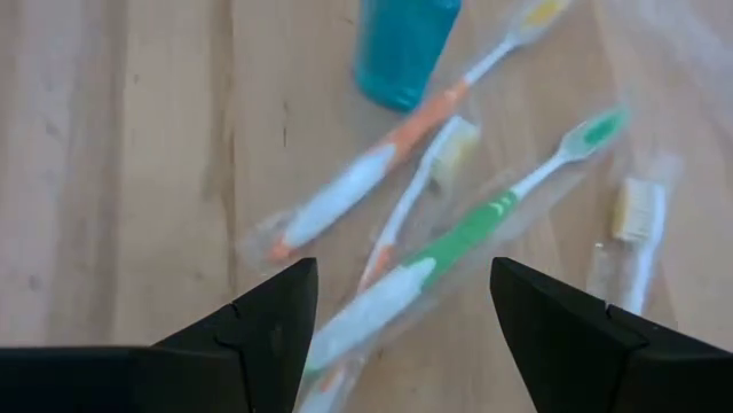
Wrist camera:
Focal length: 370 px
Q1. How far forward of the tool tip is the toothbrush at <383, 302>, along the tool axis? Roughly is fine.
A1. 0.02 m

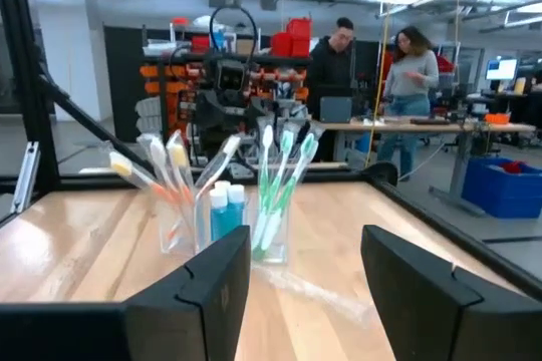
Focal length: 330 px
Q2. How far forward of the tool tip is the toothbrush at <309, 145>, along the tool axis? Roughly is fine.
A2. 0.40 m

